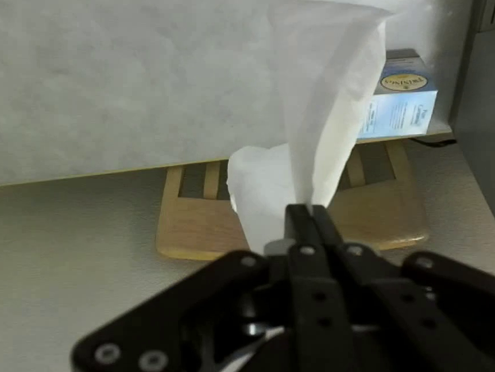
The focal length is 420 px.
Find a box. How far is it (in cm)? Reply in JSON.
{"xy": [405, 95], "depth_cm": 50.6}
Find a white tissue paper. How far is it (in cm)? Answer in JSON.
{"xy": [333, 92], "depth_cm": 17.3}
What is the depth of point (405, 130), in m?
0.545
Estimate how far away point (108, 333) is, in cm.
9.1
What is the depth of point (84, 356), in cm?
8.3
